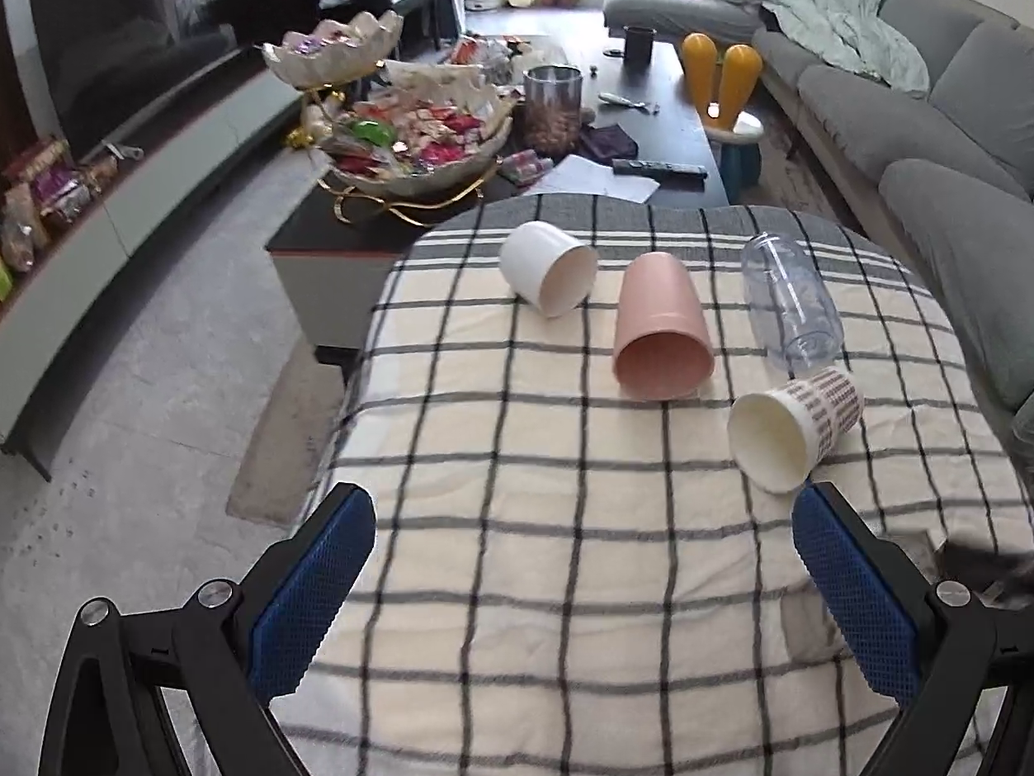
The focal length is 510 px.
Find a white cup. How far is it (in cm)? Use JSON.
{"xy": [549, 268], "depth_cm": 39.8}
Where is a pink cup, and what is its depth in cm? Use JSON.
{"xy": [662, 328], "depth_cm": 34.2}
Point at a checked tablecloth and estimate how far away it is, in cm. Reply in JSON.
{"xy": [557, 576], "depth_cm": 29.4}
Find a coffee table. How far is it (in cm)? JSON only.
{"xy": [672, 114], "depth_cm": 102.6}
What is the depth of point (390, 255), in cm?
64.7
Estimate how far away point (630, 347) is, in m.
0.379
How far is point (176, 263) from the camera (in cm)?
126.0
